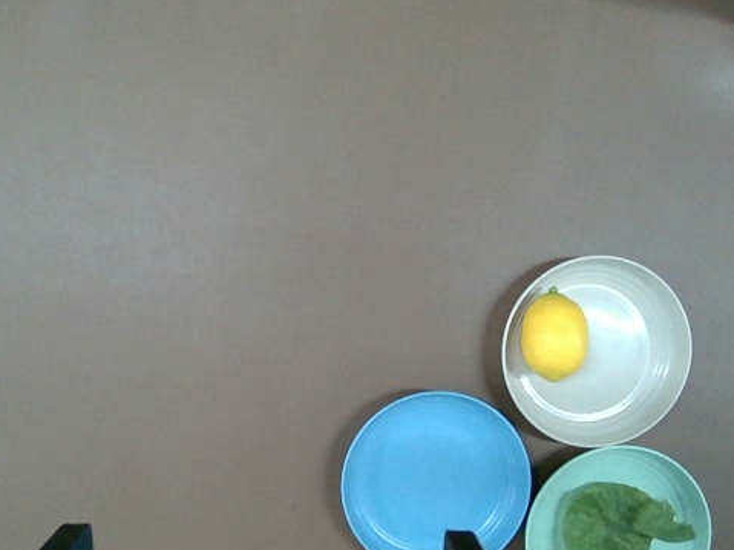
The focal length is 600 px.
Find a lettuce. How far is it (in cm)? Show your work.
Position in the image: (613, 520)
Edge pixels: (563, 522), (692, 539)
Size in pixels = √((692 - 563)² + (539 - 522)²) = 130 px
Real size ≈ 13.1 cm
Distance from the camera = focal length × real size / size in pixels = 600 × 13.1 / 130 = 60.5 cm
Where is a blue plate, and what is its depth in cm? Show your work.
Position in the image: (435, 464)
Edge pixels: (347, 514), (525, 448)
Size in pixels = √((525 - 347)² + (514 - 448)²) = 190 px
Real size ≈ 19.6 cm
Distance from the camera = focal length × real size / size in pixels = 600 × 19.6 / 190 = 61.9 cm
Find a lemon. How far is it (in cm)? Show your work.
Position in the image: (555, 324)
Edge pixels: (554, 287), (554, 380)
Size in pixels = 380 - 287 = 93 px
Real size ≈ 9.4 cm
Distance from the camera = focal length × real size / size in pixels = 600 × 9.4 / 93 = 60.6 cm
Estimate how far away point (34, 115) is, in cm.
60.4
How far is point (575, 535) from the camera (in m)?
0.629
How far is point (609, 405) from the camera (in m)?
0.621
